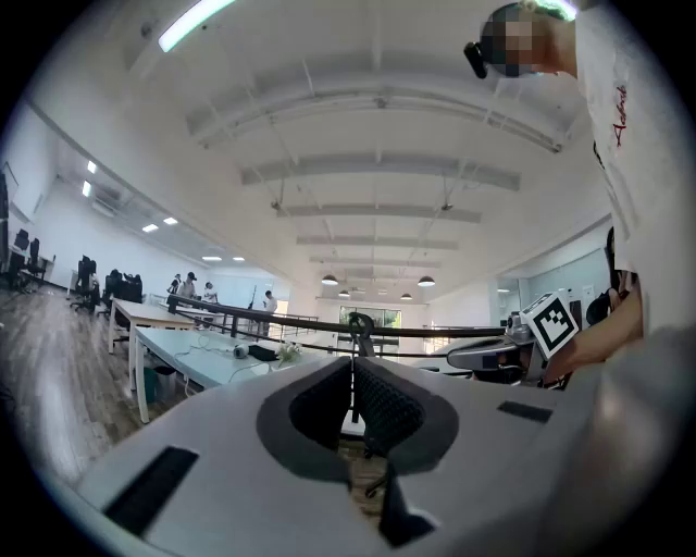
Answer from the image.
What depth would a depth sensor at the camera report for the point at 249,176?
282 centimetres

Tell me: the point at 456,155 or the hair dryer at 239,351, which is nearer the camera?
The hair dryer at 239,351

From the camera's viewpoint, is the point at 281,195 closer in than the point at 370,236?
Yes

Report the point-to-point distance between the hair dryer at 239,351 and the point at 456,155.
374 centimetres

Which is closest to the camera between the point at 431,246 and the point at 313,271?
The point at 431,246

